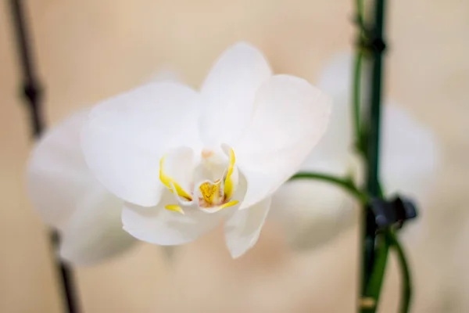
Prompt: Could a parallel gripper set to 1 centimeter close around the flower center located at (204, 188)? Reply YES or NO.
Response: NO.

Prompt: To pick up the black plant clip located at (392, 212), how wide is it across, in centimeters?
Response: 1.1 centimeters.

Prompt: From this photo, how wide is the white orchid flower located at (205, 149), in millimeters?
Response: 87 millimeters.

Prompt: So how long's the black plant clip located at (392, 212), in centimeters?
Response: 1.9 centimeters.

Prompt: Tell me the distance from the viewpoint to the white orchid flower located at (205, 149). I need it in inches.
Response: 11.9 inches.

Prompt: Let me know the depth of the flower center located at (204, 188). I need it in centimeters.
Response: 29.0 centimeters.

